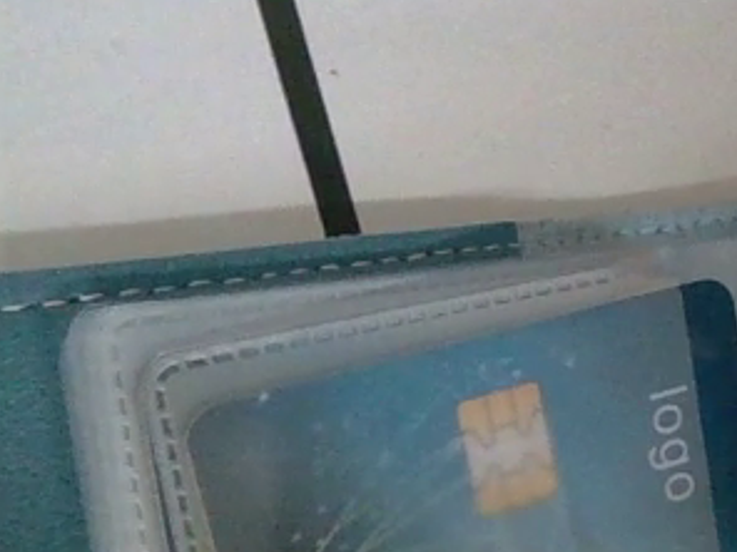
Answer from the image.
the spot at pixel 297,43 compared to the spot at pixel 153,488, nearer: spot at pixel 153,488
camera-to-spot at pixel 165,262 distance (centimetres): 9.0
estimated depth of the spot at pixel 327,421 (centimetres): 8.4
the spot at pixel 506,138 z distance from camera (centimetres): 11.1
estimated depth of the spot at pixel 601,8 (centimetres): 12.0
